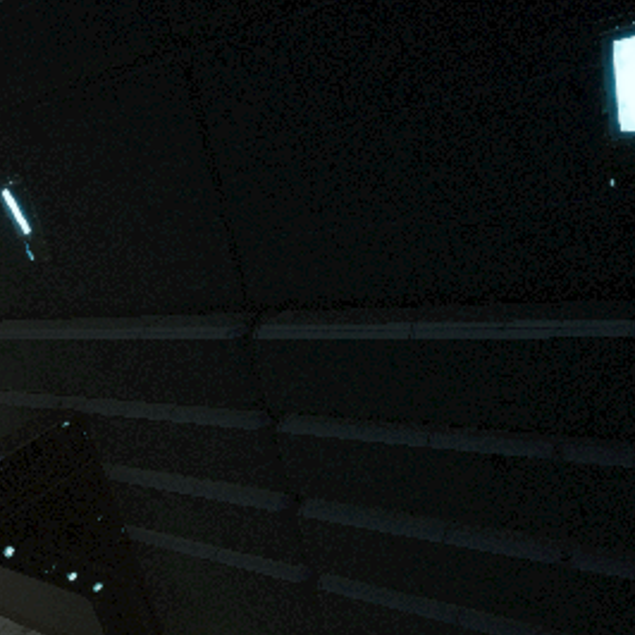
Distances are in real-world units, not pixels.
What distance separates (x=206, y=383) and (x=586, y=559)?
3686mm

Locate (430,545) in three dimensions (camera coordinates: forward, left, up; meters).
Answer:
(6.69, -0.99, -2.02)

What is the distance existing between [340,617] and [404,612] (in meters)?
0.86

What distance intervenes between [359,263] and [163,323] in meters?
2.43

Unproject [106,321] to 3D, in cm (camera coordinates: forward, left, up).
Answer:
(848, 238, -5)

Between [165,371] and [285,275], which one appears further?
[165,371]

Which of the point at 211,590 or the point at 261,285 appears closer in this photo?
the point at 261,285

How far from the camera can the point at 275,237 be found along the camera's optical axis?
666cm

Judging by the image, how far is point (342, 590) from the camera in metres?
7.59

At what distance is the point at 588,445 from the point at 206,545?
4.79 meters

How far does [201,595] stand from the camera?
29.6ft

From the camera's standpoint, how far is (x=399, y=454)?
6.51 metres

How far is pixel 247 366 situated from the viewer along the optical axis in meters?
7.19

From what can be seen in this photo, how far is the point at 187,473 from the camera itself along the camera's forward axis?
324 inches

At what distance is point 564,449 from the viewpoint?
5.77 m

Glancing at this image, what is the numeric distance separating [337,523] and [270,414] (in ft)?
4.09

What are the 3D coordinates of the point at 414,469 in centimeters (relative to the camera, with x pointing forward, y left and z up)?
(648, -79, -129)

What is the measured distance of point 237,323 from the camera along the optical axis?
7.19 metres

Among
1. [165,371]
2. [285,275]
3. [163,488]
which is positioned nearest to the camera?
[285,275]

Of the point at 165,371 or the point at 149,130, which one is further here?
the point at 165,371

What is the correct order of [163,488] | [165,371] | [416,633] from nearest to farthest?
1. [416,633]
2. [165,371]
3. [163,488]

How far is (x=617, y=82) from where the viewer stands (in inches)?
193

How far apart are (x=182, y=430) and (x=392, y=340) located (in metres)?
2.88
